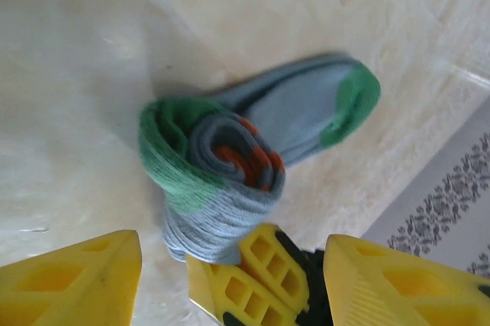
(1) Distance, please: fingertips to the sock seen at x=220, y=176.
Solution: 2.9 cm.
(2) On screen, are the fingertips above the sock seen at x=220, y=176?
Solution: No.
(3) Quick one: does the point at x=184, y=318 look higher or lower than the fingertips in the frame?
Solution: Lower.
